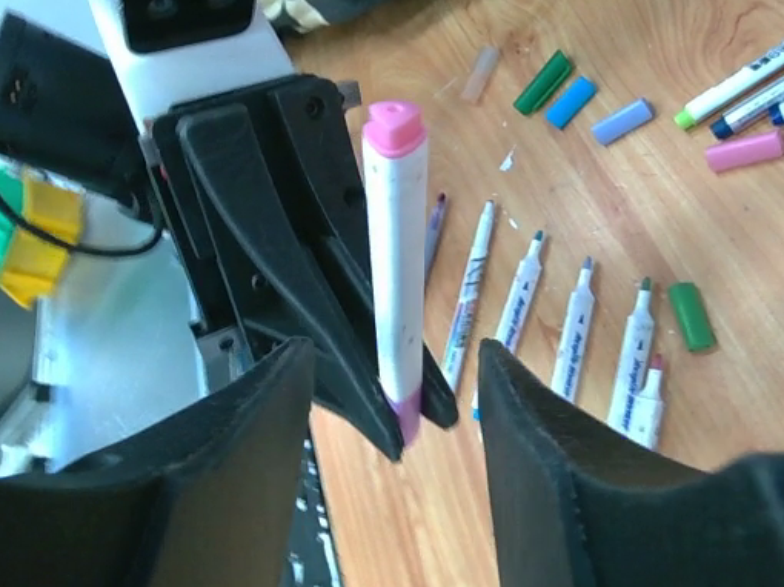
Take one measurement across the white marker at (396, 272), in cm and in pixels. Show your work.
True size ~ 1.2 cm
Edge pixels: (372, 272), (423, 272)
Apparent size = 423 - 372 = 51 px
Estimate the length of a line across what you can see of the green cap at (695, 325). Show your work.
True size ~ 3.2 cm
Edge pixels: (679, 283), (704, 349)
Apparent size = sqrt((704 - 679)**2 + (349 - 283)**2) = 71 px
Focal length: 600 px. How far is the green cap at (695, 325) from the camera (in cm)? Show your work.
Distance from the camera = focal length * true size / apparent size = 600 * 3.2 / 71 = 27.0 cm
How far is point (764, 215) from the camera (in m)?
0.26
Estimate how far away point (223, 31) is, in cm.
19.7
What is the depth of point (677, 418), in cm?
26.8
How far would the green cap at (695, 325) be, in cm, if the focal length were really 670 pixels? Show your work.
Distance from the camera = focal length * true size / apparent size = 670 * 3.2 / 71 = 30.2 cm
